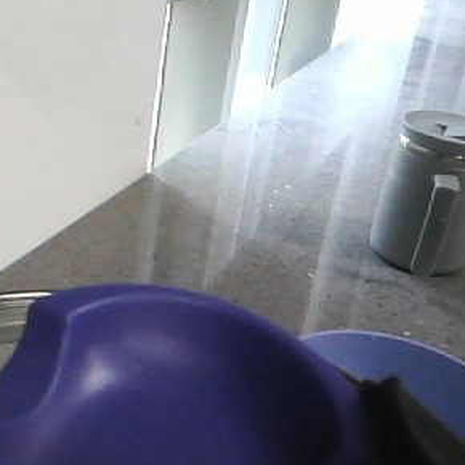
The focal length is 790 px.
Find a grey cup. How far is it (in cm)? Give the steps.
Pixel: (446, 151)
Endpoints: (411, 272), (459, 114)
Apparent span = √((459 − 411)² + (272 − 114)²) = 165 px
True span ≈ 14.3 cm
Distance from the camera = focal length × true span ÷ apparent span = 790 × 14.3 ÷ 165 = 68.5 cm
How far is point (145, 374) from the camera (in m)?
0.110
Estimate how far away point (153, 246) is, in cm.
66.0
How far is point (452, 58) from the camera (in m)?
1.394
